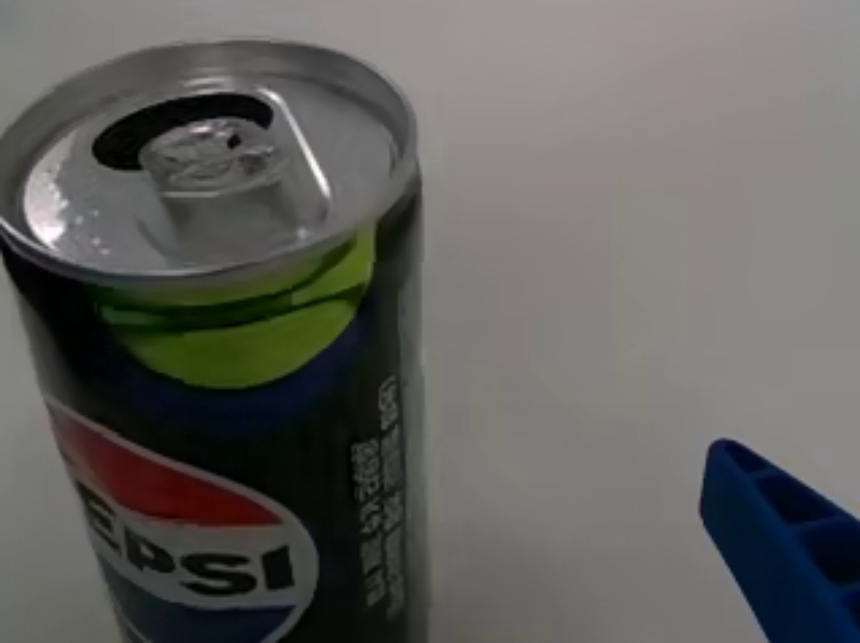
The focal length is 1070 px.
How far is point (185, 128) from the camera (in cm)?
13.8
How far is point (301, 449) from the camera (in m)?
0.126
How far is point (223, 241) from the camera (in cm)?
11.7
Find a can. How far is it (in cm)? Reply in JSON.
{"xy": [220, 393], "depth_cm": 11.8}
